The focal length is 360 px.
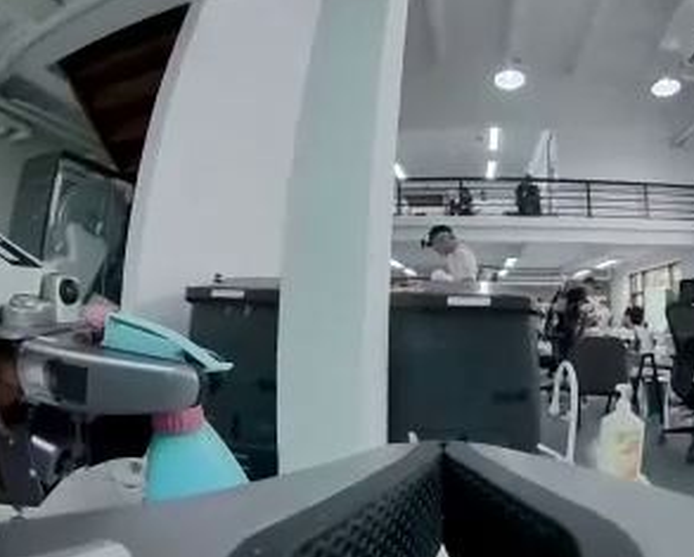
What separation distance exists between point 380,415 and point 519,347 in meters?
0.494

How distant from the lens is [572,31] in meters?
4.707

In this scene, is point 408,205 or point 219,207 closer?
point 219,207

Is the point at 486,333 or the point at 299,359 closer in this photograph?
the point at 299,359

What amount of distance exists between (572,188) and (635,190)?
1.443 m

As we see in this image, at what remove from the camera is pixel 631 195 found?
223.93 inches

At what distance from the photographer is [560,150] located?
6233mm

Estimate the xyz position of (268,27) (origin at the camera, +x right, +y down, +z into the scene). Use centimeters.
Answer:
(-54.7, -150.3, 195.9)

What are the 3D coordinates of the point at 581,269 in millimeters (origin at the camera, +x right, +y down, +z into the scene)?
(5322, -183, 7026)

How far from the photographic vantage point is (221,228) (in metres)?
1.829

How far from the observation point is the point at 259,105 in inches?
79.27

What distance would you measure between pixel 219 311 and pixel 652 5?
711.1 cm

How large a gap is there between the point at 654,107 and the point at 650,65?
3.887 ft

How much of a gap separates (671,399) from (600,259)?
5.262 metres

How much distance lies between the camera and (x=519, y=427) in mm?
1013

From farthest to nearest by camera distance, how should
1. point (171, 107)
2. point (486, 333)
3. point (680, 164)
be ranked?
point (680, 164), point (171, 107), point (486, 333)

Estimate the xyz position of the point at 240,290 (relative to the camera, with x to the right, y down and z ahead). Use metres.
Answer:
(-0.371, 0.042, 1.276)

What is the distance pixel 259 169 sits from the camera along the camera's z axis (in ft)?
6.912

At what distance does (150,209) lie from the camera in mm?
1411

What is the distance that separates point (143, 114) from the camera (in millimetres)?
2526

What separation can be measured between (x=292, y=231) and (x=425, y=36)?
6.887 meters

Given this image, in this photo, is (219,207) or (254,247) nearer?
(219,207)

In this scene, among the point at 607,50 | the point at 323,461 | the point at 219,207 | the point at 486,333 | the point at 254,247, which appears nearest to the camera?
the point at 323,461
